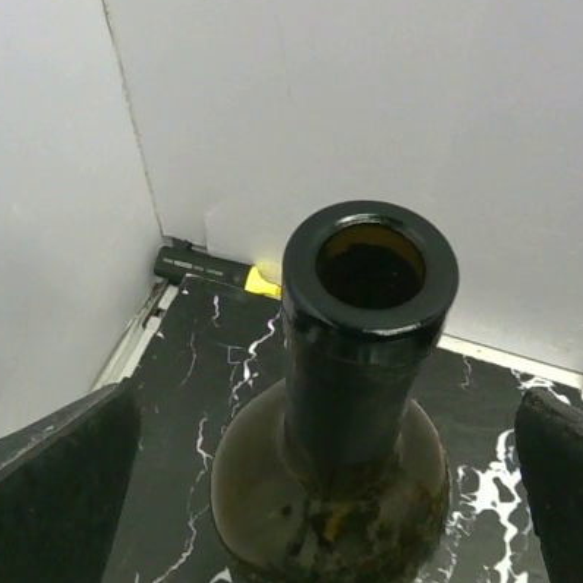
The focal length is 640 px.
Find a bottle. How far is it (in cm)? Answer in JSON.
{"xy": [328, 469], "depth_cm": 14.6}
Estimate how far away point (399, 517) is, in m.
0.17
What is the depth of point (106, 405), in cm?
13.0
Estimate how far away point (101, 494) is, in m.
0.13
